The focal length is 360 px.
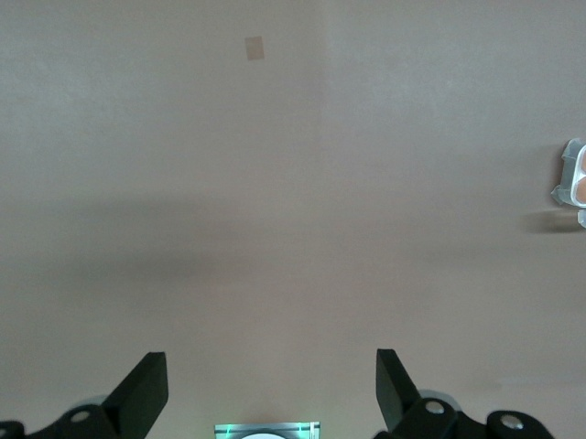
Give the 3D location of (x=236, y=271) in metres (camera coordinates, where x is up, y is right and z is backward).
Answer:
(-0.077, -0.096, -0.575)

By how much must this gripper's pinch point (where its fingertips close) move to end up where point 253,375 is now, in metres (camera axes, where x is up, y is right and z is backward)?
(-0.207, -0.065, -0.462)

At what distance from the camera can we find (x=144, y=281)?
1.882ft

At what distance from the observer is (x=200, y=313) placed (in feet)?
1.941

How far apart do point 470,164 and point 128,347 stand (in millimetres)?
637

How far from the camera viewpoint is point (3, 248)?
0.551 metres

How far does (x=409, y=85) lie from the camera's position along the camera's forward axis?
51.4cm

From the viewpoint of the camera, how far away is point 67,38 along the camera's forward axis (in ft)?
1.580

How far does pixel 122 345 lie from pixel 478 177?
2.124 feet

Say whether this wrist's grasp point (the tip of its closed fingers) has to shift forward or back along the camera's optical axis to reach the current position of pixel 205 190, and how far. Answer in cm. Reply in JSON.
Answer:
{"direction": "forward", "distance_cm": 37.7}

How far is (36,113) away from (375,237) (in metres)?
0.536

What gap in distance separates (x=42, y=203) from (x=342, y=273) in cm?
47.9

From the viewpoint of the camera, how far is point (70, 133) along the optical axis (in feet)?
1.682

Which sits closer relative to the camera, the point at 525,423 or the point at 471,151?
the point at 525,423

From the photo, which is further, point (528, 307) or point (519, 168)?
point (528, 307)

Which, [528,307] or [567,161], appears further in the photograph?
[528,307]

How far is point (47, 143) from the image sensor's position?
0.514 meters

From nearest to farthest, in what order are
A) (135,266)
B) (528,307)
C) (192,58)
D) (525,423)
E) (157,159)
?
(525,423) < (192,58) < (157,159) < (135,266) < (528,307)

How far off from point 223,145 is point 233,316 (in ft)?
0.923

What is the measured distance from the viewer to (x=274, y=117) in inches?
20.41

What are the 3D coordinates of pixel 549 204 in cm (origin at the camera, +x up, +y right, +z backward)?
(3.1, 41.0, -56.8)

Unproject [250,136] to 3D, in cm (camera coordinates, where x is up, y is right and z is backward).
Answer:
(12.8, -6.7, -52.4)

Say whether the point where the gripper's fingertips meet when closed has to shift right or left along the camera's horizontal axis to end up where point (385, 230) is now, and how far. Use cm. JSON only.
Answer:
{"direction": "right", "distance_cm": 15.3}

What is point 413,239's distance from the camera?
57.4 cm

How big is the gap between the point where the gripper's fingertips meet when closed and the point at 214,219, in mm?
411

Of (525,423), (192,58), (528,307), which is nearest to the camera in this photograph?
(525,423)

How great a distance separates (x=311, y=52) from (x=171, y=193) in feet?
0.955
